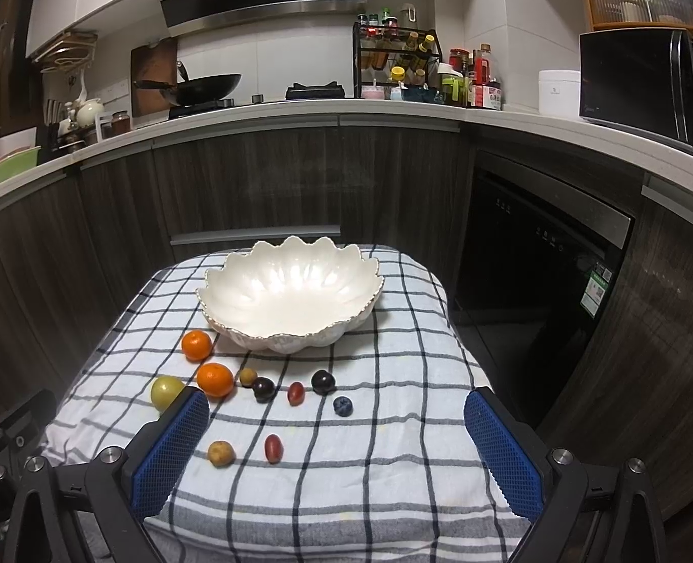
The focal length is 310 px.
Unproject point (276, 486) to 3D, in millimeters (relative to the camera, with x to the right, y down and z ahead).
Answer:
(-64, 192, 244)

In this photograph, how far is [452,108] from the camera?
759 millimetres

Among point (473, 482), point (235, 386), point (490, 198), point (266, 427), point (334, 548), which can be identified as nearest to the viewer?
point (334, 548)

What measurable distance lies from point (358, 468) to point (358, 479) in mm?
13

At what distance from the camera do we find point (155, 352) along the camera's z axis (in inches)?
15.83

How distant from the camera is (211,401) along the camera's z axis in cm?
33.2

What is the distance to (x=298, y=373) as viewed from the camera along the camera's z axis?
38.4 cm

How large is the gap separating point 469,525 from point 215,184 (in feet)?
3.24

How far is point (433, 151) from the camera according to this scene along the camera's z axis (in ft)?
2.79

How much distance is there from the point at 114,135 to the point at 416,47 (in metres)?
1.42

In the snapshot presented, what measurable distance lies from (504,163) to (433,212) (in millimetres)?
325

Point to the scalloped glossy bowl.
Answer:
(231,319)

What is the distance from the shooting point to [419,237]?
99.4cm

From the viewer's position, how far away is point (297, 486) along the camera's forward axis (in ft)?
0.80

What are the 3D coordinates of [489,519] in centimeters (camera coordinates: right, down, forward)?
(13.4, 21.6, 20.3)

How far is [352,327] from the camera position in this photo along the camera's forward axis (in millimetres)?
407

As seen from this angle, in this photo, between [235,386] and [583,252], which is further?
[583,252]

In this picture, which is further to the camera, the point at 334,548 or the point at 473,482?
the point at 473,482
